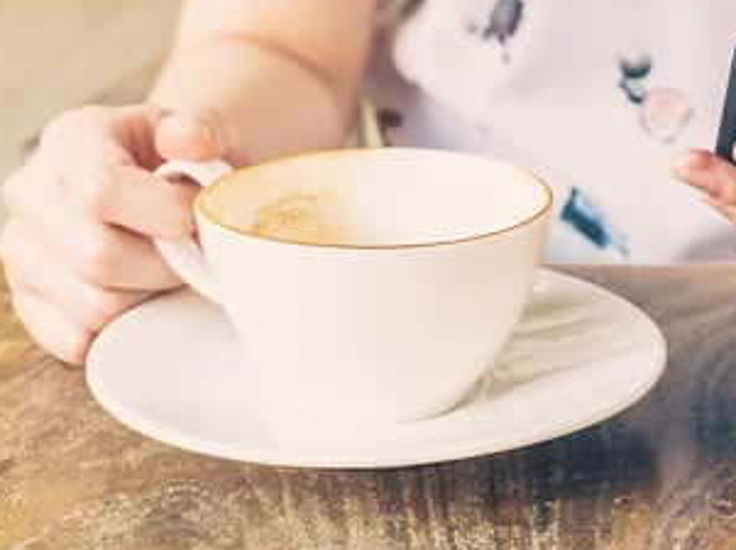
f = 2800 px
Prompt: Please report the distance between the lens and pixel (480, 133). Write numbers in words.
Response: One thousand eighty millimetres

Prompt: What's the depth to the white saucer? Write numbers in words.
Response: Seven hundred thirty-five millimetres

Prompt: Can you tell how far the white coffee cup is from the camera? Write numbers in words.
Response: Seven hundred two millimetres

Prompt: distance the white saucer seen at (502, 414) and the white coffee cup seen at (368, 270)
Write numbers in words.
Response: Sixty-one millimetres

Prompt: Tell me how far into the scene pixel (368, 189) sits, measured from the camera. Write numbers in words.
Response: Seven hundred ninety-two millimetres

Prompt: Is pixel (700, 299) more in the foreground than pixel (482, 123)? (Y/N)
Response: Y

